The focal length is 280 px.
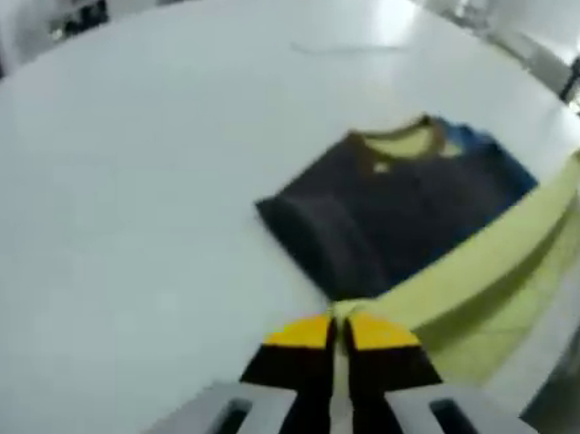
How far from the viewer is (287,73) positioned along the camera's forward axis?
387 millimetres

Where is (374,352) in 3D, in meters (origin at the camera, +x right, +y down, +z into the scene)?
(0.026, 0.045, 0.081)

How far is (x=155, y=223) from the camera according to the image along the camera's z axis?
237mm

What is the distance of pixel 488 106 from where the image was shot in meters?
0.39

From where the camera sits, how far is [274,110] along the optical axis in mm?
331

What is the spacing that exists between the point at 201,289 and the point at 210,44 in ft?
1.51

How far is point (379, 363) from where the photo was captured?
0.07 metres

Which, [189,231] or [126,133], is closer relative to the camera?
[189,231]

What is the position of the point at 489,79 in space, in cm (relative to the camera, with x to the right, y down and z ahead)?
(43.8, -31.0, 45.9)

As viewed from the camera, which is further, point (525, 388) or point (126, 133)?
point (126, 133)

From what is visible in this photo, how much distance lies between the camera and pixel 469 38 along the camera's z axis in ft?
2.11

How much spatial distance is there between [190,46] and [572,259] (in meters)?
0.70

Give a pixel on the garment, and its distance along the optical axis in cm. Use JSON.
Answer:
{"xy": [419, 219], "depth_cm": 24.1}

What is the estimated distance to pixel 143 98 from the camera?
0.35m

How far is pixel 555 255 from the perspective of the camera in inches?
8.10

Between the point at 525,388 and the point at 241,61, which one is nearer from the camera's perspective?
the point at 525,388

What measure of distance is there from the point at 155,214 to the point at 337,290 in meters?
0.17

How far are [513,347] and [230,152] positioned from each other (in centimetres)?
33.4
